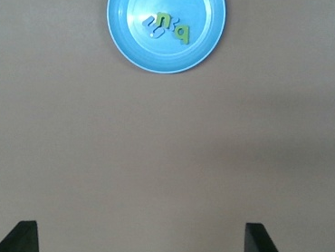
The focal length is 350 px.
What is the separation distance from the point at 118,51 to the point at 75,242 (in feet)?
1.259

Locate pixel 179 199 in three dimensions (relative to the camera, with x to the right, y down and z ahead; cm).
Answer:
(2.3, 13.7, 67.0)

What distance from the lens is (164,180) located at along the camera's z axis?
26.14 inches

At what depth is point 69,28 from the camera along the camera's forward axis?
614mm

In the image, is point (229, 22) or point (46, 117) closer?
point (229, 22)

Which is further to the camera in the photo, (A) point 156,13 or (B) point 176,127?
(B) point 176,127

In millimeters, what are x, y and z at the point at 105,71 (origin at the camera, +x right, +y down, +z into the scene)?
(-112, -97, 627)

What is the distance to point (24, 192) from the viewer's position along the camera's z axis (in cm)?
68.3

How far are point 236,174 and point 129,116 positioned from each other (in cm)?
22.6

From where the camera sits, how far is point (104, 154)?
0.659m

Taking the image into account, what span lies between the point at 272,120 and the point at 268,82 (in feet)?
0.226

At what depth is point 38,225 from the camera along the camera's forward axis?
696 millimetres

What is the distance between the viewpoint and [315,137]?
634 mm

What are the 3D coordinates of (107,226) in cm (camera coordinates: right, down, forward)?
(-11.5, 19.4, 68.9)

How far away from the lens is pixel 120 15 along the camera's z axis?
593 millimetres

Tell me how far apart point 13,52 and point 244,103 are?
1.396 feet

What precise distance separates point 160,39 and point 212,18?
95 millimetres

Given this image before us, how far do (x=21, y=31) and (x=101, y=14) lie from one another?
5.91 inches

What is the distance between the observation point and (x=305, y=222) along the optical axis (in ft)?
2.191

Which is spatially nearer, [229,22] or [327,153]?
[229,22]

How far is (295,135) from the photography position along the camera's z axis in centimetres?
63.5
